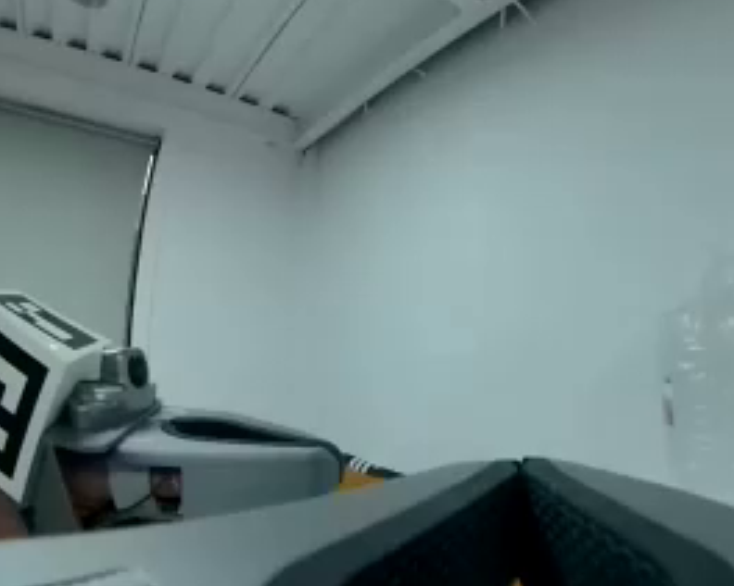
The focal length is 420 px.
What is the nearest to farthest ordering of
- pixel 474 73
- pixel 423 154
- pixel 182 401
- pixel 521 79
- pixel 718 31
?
pixel 718 31
pixel 521 79
pixel 474 73
pixel 423 154
pixel 182 401

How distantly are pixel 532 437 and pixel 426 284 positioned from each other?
2.843ft

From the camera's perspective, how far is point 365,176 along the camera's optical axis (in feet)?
8.484

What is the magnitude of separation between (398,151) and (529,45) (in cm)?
94.7

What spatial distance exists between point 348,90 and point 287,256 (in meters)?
1.233

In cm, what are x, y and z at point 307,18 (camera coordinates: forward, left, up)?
(213.8, 41.5, 147.5)

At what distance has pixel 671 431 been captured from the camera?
694 mm

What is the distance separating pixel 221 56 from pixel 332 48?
2.432 ft

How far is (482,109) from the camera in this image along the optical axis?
1.784m

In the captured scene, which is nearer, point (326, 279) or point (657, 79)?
point (657, 79)

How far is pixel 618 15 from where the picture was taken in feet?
3.926

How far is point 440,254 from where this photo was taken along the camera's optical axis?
1.914 meters

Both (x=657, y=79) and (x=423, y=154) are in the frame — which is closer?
(x=657, y=79)

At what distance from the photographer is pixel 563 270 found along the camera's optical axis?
52.70 inches

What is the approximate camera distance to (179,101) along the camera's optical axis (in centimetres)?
284.8

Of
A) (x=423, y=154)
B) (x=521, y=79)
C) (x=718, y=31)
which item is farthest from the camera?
(x=423, y=154)

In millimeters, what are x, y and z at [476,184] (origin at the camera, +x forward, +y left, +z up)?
(1760, -461, 476)

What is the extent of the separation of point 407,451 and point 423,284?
31.55 inches

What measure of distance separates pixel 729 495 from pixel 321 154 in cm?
318.0

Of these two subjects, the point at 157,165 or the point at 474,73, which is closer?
the point at 474,73

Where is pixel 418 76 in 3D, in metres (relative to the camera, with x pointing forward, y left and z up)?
(2.281, -0.237, 1.254)

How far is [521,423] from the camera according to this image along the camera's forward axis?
1434 mm

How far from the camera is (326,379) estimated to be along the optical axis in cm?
272.4
